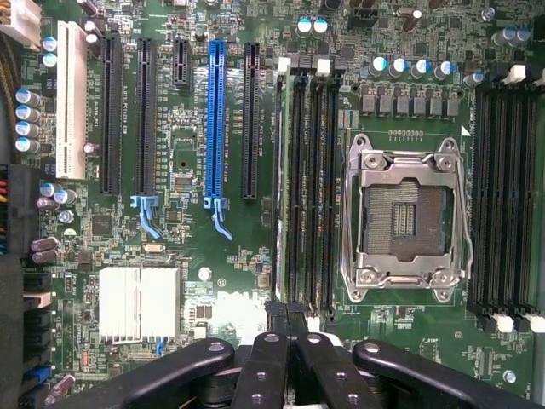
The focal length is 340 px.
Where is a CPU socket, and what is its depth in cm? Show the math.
Pixel: (405, 233)
Endpoints: (406, 288), (408, 150)
Size in the image = sqrt((408 - 406)^2 + (288 - 150)^2) = 138 px
Actual size ≈ 8.4 cm
Distance = focal length * actual size / size in the image = 340 * 8.4 / 138 = 20.7 cm
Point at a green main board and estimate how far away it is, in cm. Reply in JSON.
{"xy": [405, 319], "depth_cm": 20.9}
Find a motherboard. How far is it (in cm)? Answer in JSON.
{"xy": [329, 157], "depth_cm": 20.2}
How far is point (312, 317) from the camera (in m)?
0.197
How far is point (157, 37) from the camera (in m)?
0.198
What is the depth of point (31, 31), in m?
0.186
